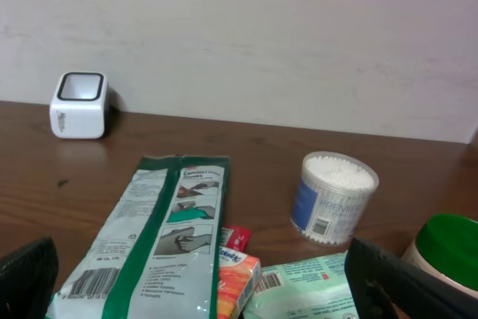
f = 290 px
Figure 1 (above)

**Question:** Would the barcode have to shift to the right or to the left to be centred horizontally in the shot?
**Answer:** right

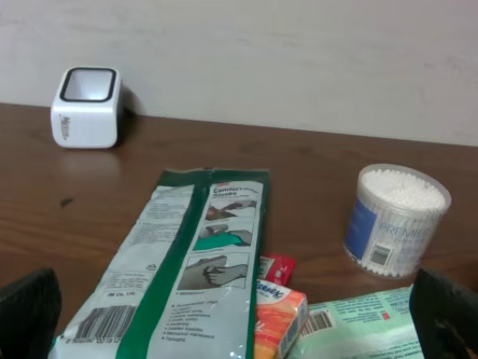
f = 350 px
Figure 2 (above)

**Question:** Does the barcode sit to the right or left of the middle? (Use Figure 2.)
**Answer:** left

